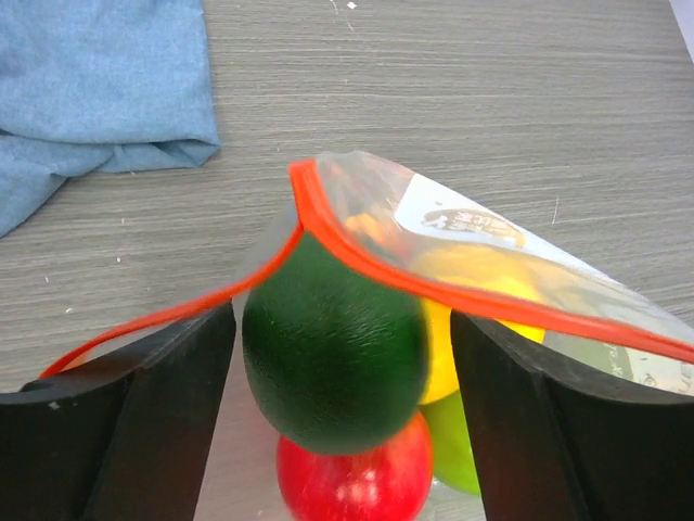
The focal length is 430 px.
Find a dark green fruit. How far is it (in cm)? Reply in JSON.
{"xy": [334, 347], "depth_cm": 13.2}
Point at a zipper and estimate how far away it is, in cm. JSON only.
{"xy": [369, 262], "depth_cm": 14.4}
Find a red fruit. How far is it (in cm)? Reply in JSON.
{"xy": [352, 482], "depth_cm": 17.7}
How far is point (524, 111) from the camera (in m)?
0.39
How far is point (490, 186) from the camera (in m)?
0.36
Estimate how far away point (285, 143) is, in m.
0.33
